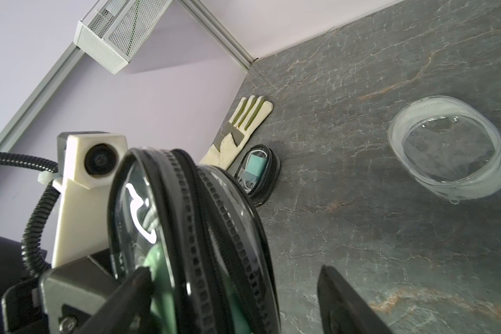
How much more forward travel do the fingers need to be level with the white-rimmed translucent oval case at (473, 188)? 11.4 centimetres
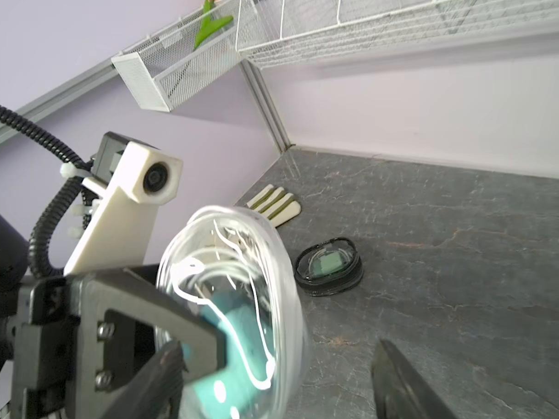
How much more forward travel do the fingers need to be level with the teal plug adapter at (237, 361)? 2.5 centimetres
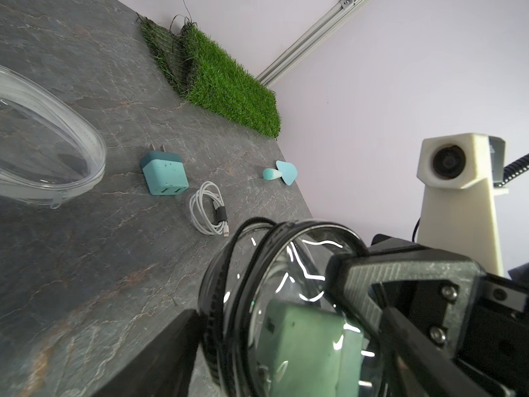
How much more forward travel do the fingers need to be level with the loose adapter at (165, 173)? 18.3 centimetres
